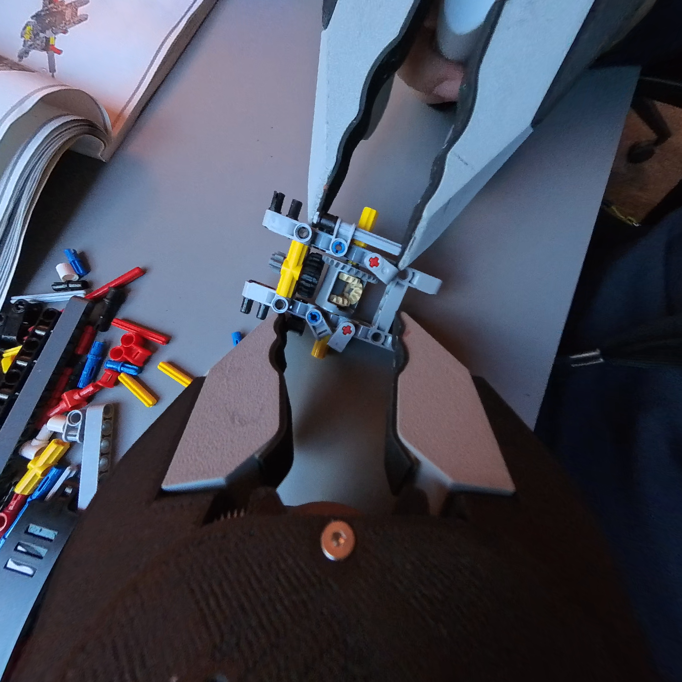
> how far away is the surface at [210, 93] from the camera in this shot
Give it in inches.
about 8 inches
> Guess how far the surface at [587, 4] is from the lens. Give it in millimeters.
about 86 millimeters
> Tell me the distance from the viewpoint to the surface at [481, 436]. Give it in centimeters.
about 7 centimeters
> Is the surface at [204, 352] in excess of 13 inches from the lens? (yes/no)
no
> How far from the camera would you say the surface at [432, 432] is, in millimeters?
about 74 millimeters
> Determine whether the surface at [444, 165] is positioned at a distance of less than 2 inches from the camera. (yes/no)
no
